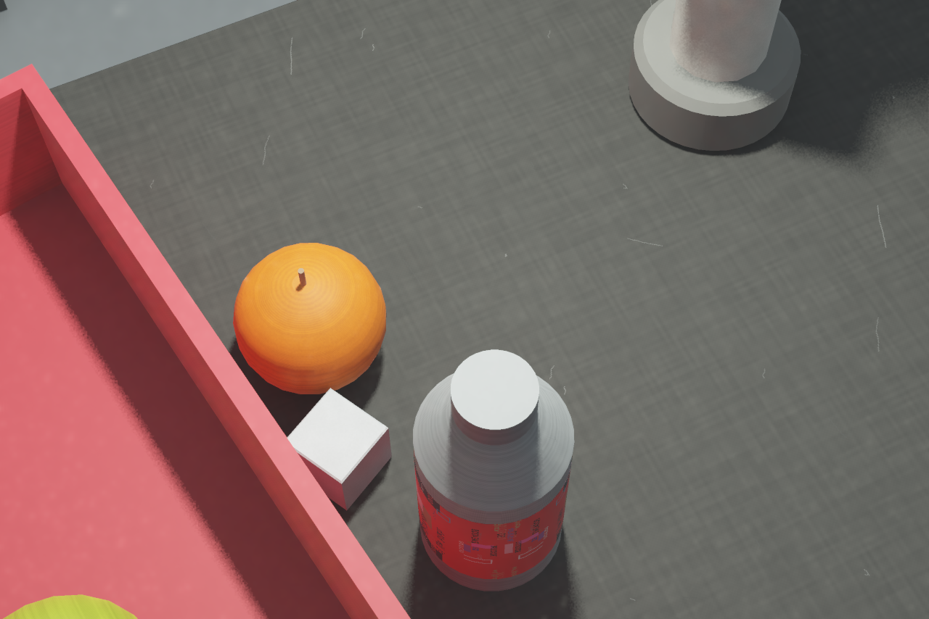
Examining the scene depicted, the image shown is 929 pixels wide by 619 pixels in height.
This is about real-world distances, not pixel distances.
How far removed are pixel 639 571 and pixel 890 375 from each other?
0.14 meters

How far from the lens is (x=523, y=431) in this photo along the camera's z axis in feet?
1.69

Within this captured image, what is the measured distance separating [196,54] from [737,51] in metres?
0.26

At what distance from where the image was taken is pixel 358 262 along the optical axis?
2.063ft

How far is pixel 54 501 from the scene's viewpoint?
2.046 feet

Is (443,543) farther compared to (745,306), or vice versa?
(745,306)

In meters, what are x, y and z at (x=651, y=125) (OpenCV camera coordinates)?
(0.088, -0.086, 0.711)

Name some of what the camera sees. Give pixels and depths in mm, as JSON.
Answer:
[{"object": "block", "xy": [341, 447], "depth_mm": 605}]

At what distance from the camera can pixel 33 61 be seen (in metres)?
1.79

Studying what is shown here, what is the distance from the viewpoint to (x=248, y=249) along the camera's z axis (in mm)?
685

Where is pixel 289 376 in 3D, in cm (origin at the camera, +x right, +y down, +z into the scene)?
(-7.1, 2.7, 61.4)

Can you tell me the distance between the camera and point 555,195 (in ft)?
2.29

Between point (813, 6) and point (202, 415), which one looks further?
point (813, 6)

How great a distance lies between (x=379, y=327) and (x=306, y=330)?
34 mm

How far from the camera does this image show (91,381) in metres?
0.65

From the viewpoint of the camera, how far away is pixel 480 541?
0.56 metres

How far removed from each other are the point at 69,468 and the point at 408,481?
141 mm
